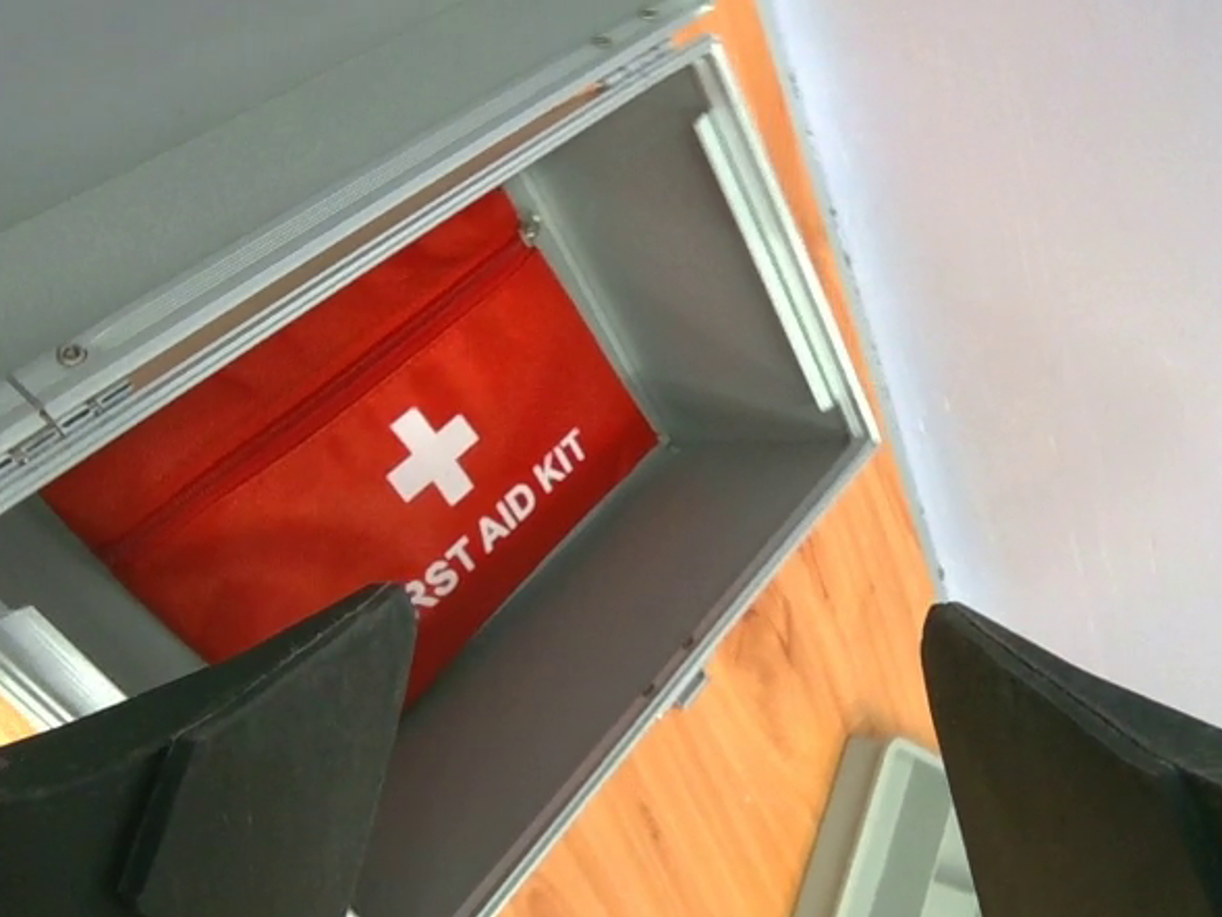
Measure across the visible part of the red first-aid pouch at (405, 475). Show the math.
Real size: about 18.5 cm
Edges: (175, 630), (597, 347)
Apparent size = sqrt((597 - 175)^2 + (630 - 347)^2) = 508 px
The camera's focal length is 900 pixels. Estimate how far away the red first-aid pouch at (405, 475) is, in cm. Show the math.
Distance from the camera = focal length * real size / apparent size = 900 * 18.5 / 508 = 32.8 cm
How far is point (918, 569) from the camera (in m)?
0.58
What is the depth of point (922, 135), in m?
0.47
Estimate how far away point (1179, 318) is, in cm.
43.3
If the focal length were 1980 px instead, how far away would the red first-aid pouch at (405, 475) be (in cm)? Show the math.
Distance from the camera = focal length * real size / apparent size = 1980 * 18.5 / 508 = 72.1 cm
